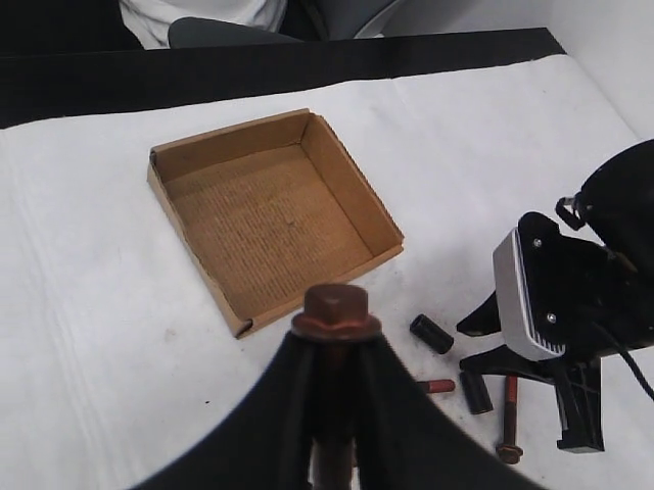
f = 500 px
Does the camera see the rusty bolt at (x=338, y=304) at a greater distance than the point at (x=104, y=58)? No.
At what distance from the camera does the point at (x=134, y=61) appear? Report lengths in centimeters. Approx. 45.8 cm.
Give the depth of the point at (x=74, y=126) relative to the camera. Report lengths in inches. Approx. 15.9 in.
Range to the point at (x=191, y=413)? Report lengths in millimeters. Approx. 333 mm.
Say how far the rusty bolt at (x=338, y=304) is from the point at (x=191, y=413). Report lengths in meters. Approx. 0.267 m.
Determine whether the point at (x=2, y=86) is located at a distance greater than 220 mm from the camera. Yes.
